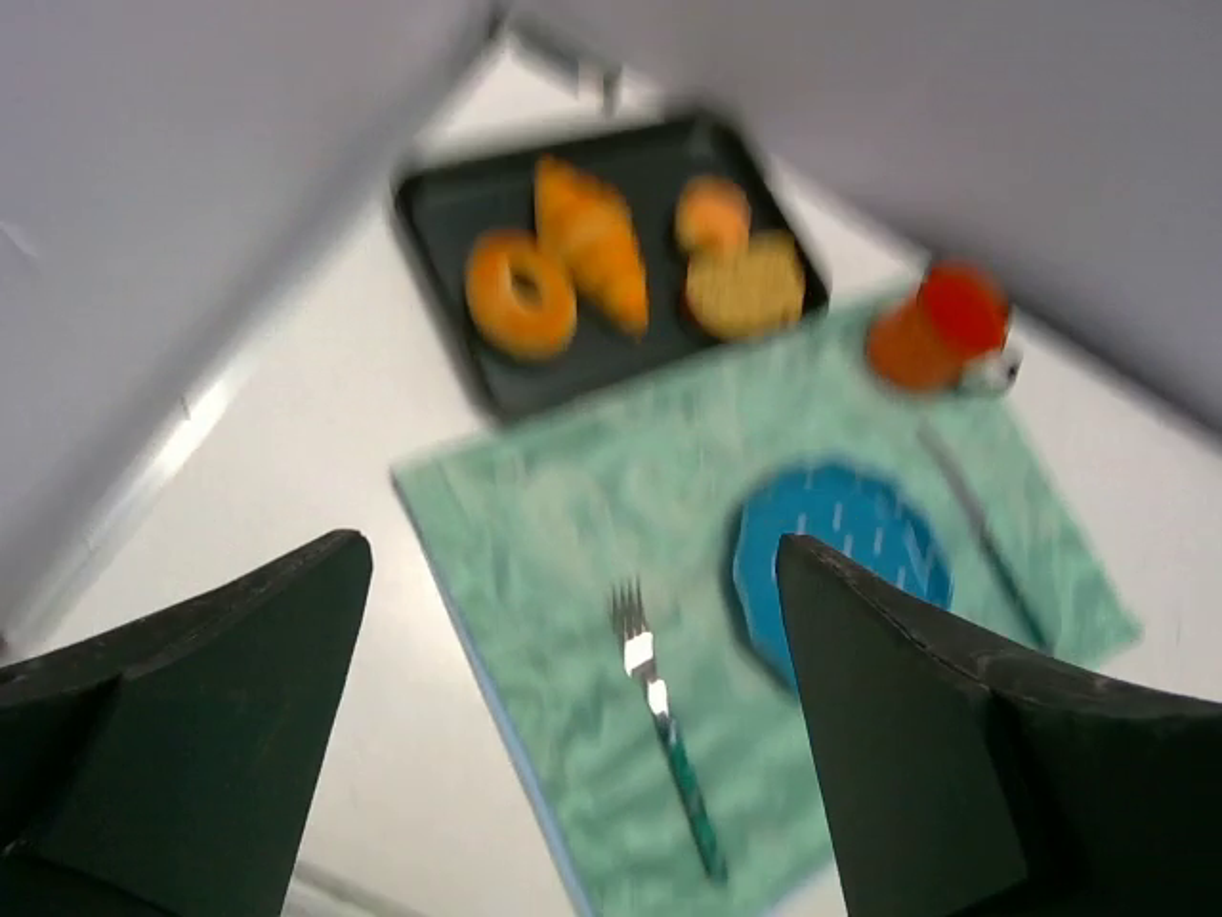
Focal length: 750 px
If the croissant is towed to the right on screen, is it being pulled toward the orange mug?
A) no B) yes
-> B
If the camera image were flipped horizontally, on which side of the croissant would the orange mug appear, left or right?
A) right B) left
-> B
If I poke the blue plate at x=854, y=511 on its left side, will it slide toward the centre of the photo?
A) yes B) no
-> B
